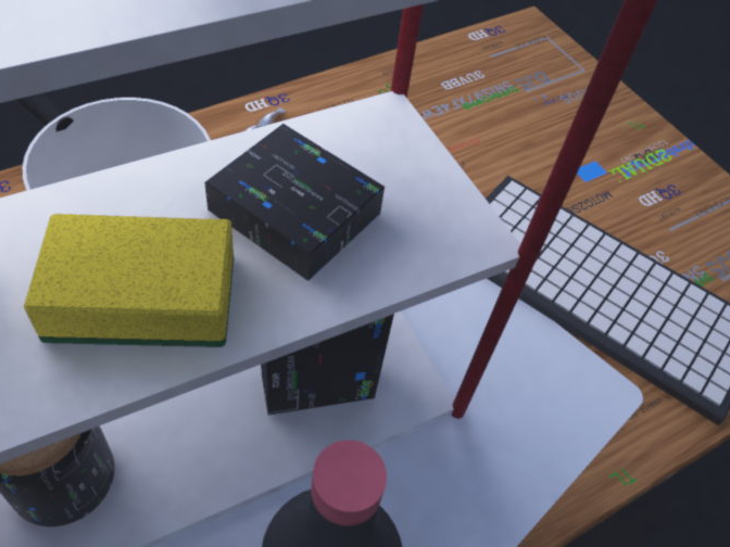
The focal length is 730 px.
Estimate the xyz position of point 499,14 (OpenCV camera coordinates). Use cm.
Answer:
(38.2, -74.0, 211.0)

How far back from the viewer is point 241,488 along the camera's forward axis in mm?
580

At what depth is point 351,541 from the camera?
1.045 feet

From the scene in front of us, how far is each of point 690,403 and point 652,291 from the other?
117 millimetres

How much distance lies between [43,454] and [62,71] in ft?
1.066

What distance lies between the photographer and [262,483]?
23.00 inches

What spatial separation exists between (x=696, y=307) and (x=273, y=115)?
49.4cm

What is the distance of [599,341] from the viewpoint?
2.285 ft

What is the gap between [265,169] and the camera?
17.87 inches

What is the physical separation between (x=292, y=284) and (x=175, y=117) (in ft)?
1.170

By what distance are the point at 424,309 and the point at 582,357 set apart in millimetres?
155

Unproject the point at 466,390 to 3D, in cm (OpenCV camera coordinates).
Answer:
(8.3, 9.6, 60.7)

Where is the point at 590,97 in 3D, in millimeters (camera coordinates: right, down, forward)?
(110, -87, 364)

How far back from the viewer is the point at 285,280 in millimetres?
439

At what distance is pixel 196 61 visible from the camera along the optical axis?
186.7 centimetres

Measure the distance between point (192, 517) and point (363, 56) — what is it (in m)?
1.578

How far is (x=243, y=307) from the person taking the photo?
42.5cm

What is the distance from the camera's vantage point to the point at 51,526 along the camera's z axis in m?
0.548
